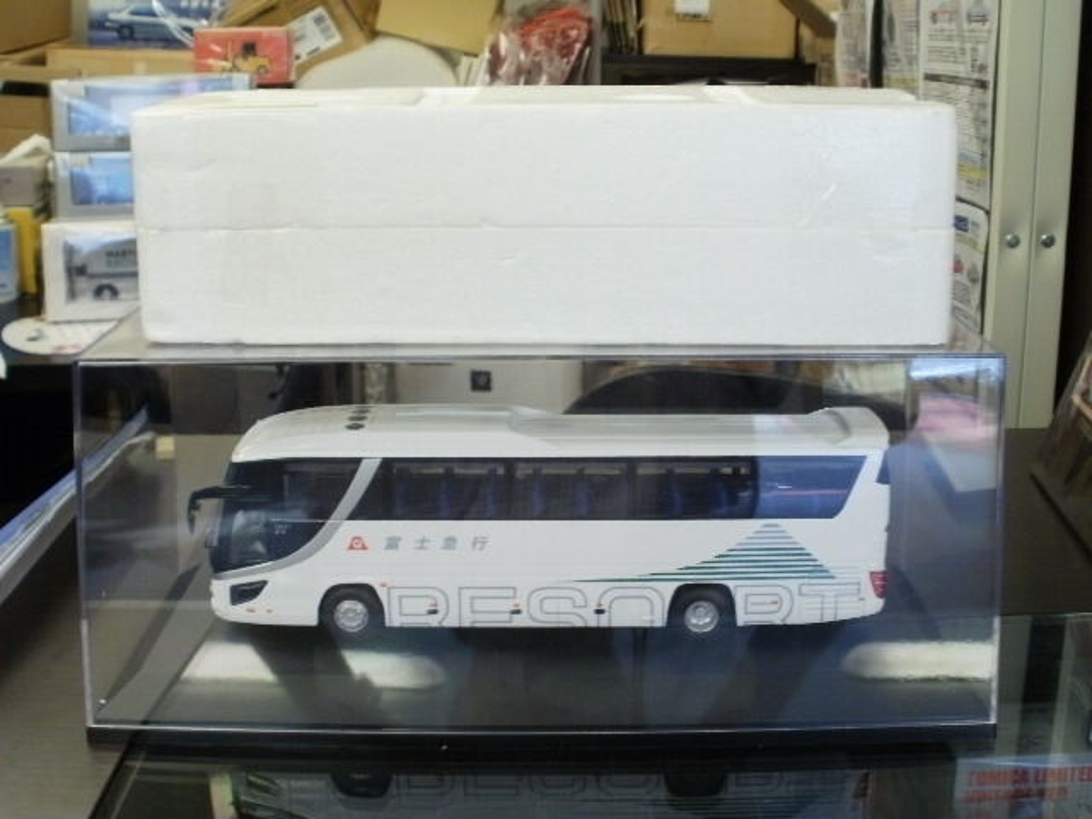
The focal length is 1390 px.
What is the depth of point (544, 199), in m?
0.506
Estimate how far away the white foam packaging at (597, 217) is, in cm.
54.8
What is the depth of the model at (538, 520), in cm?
59.2
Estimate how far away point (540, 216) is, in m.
0.506
